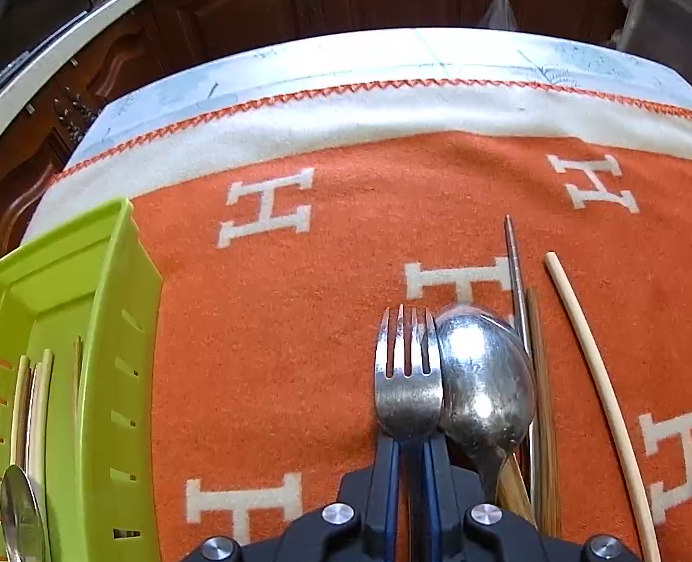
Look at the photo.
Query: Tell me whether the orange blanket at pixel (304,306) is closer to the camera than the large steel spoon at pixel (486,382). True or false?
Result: false
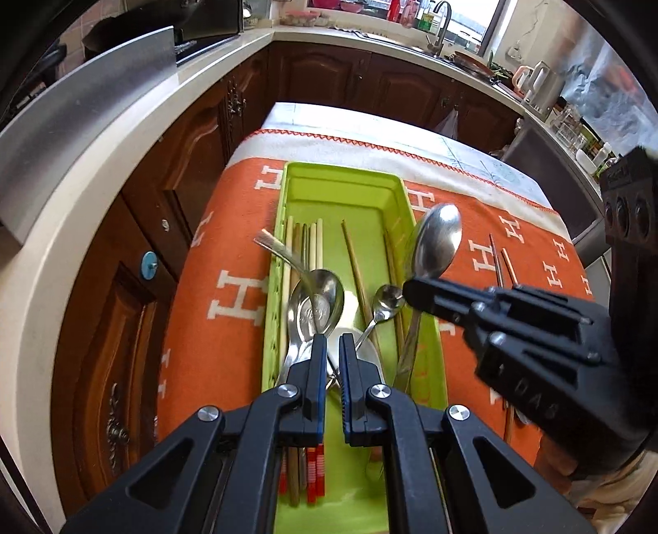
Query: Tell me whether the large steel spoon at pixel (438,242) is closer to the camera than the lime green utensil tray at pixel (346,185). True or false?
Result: true
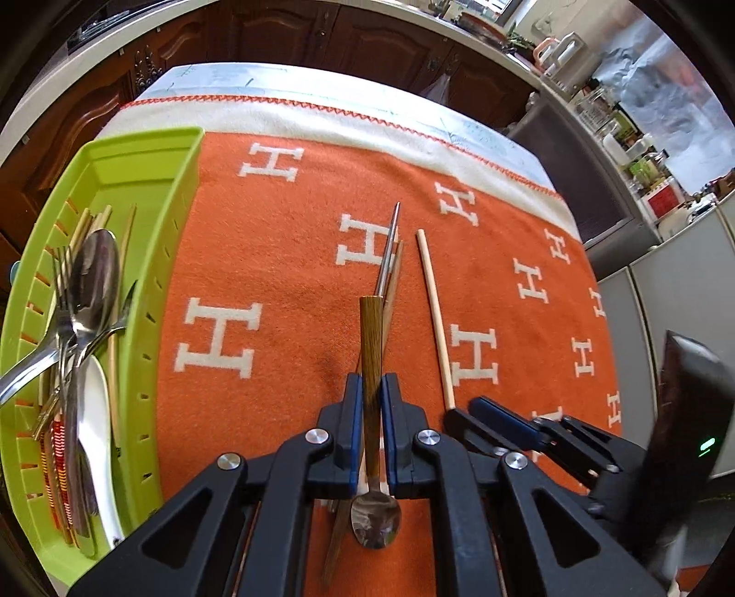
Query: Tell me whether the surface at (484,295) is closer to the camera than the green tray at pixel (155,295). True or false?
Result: false
